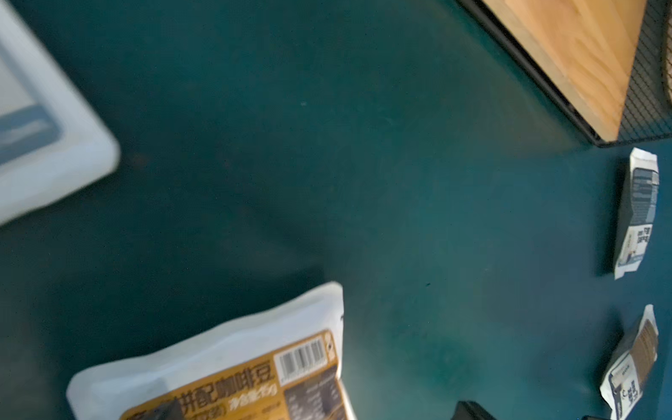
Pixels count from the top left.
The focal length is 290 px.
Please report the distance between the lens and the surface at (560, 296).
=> I'd say 25.1 centimetres.
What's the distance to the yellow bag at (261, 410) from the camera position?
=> It's about 9.9 centimetres away.
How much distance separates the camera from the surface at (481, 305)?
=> Around 18.9 centimetres.
